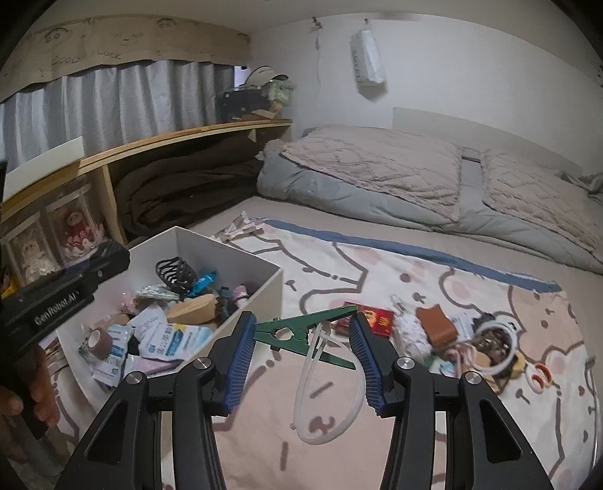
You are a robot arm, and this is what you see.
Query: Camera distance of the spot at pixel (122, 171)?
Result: 21.7 in
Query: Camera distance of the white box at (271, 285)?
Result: 12.4 in
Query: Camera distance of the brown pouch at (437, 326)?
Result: 12.0 in
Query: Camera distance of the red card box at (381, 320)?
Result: 13.5 in
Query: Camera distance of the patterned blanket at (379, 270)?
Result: 19.0 in
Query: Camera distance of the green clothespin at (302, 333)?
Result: 4.2 in
